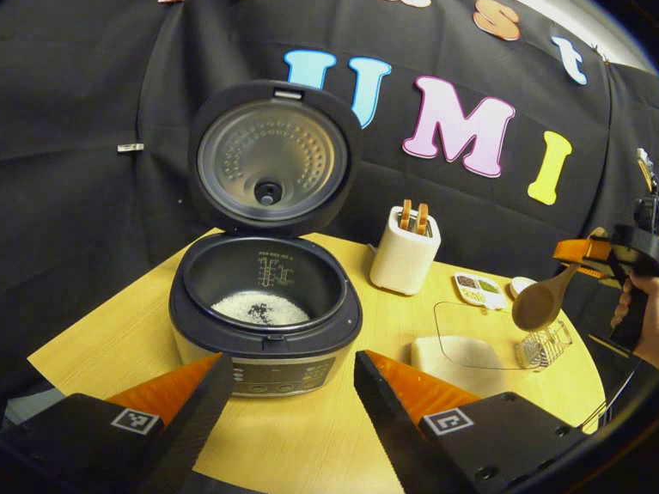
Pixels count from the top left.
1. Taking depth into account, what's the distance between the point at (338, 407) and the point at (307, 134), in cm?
41.8 centimetres.
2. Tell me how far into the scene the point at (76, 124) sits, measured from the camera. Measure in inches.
18.1 inches.
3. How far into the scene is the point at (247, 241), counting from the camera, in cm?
41.0 centimetres.
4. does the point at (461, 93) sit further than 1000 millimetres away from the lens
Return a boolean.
False
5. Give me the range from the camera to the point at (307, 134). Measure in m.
0.328 metres.
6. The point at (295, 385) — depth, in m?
0.268 metres.
